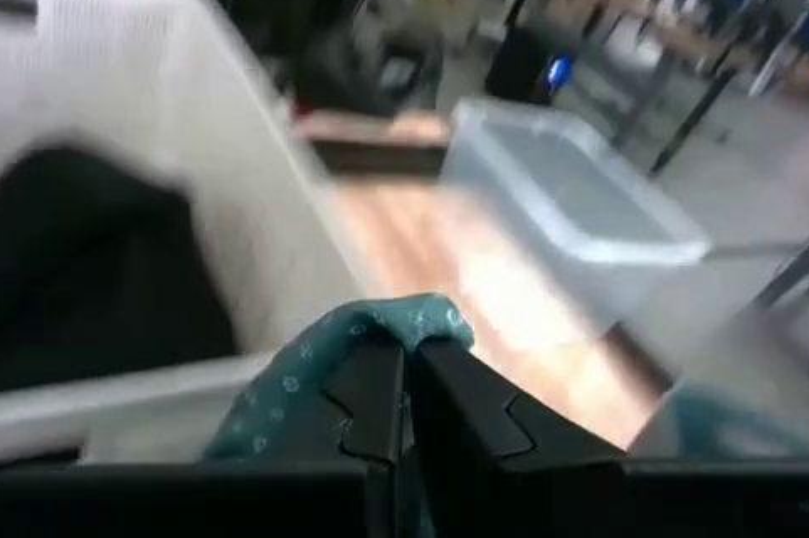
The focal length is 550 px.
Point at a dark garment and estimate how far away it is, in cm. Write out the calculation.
Pixel: (54, 291)
Edge pixels: (2, 175), (33, 385)
Span in pixels = √((33 − 2)² + (385 − 175)²) = 212 px
True span ≈ 9.9 cm
Distance from the camera = focal length × true span ÷ span in pixels = 550 × 9.9 ÷ 212 = 25.7 cm
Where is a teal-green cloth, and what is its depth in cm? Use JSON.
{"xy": [421, 316], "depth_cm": 10.1}
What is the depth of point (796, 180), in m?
4.117
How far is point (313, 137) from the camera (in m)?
0.735
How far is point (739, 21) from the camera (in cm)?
316.3
